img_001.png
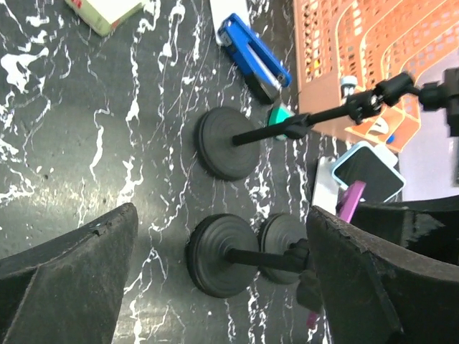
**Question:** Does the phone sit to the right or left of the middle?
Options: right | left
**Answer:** right

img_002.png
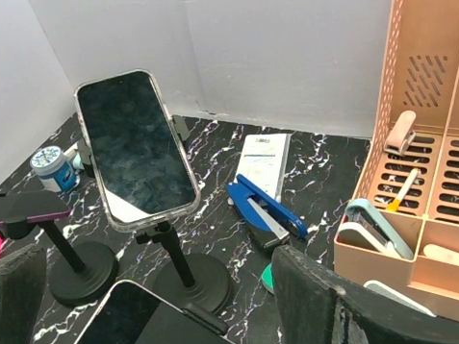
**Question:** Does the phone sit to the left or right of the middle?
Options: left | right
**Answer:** left

